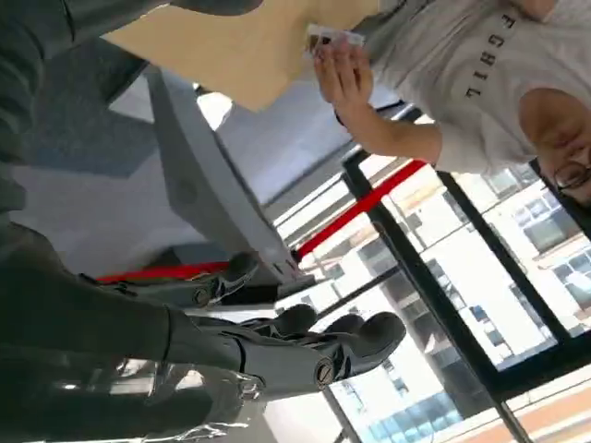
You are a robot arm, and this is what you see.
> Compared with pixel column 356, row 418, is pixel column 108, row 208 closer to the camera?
yes
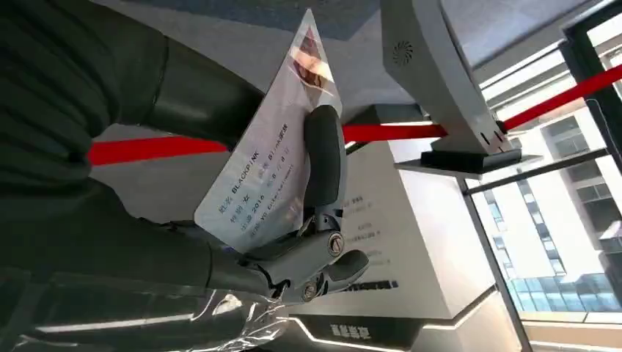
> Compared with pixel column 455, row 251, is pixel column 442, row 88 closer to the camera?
yes
